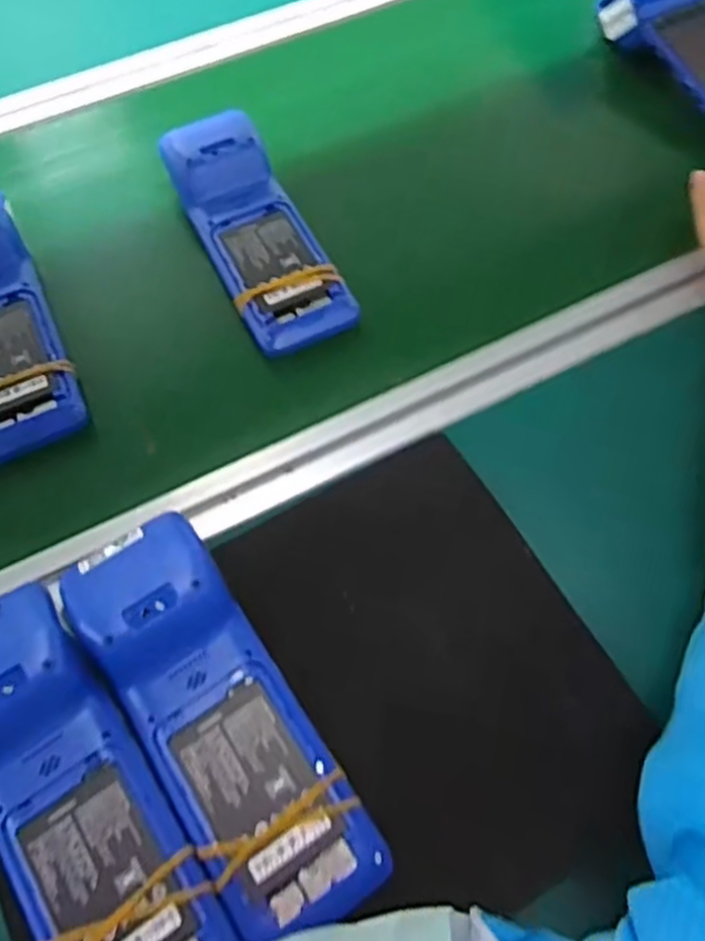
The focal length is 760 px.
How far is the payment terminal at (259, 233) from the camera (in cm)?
59.6
